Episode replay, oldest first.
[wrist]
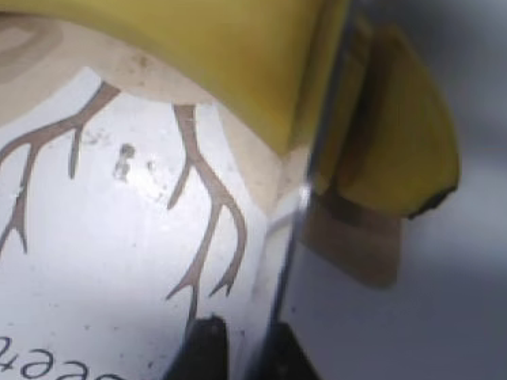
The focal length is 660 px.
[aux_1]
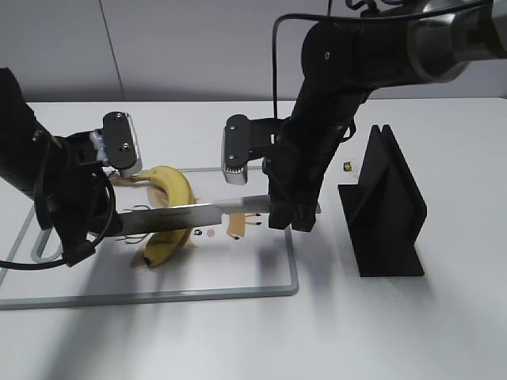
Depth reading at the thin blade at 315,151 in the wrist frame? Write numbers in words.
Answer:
Thirteen centimetres.
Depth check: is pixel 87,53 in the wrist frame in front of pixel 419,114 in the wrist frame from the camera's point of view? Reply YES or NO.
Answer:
NO.
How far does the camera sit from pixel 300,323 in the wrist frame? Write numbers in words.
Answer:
Sixteen centimetres.
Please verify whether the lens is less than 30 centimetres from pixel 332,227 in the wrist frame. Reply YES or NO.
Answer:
YES.
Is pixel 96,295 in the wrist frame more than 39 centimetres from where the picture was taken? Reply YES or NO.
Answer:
NO.
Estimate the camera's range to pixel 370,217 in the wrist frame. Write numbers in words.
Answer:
Sixteen centimetres.
